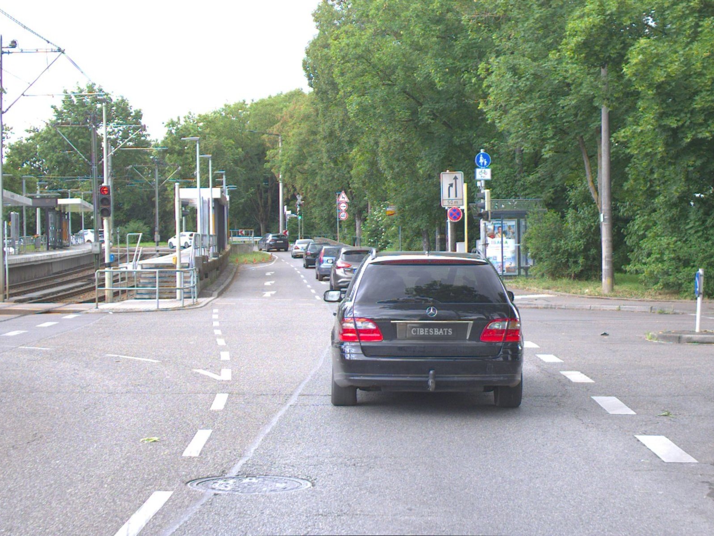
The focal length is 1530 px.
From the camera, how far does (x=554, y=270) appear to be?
48.4m

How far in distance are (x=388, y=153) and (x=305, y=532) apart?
6213 cm

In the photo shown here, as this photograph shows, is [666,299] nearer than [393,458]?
No

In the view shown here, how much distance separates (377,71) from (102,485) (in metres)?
49.5

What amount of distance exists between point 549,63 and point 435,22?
12125 millimetres

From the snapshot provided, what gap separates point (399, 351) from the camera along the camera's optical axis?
1301 cm

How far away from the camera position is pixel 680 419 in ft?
45.6

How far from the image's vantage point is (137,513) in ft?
29.1

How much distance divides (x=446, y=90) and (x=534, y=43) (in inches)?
645

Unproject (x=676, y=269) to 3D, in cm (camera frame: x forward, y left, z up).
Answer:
(3966, -830, -3)

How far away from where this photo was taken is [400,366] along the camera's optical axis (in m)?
13.1

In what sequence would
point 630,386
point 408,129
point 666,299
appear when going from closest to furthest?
point 630,386
point 666,299
point 408,129

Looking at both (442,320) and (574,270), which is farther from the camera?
(574,270)

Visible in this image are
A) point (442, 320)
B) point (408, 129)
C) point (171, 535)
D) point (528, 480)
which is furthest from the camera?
point (408, 129)

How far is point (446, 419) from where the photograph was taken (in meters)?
13.5

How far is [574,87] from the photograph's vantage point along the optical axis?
143 ft

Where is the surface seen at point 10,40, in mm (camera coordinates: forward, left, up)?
(43642, 9885, 6429)

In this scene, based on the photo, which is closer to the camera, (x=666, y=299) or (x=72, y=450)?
(x=72, y=450)

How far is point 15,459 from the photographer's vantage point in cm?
1099

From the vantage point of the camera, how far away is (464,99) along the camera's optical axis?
59.4m

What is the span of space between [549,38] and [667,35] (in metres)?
5.79

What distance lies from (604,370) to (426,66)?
40295 millimetres

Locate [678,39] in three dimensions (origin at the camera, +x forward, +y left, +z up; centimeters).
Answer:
(3822, -804, 567)
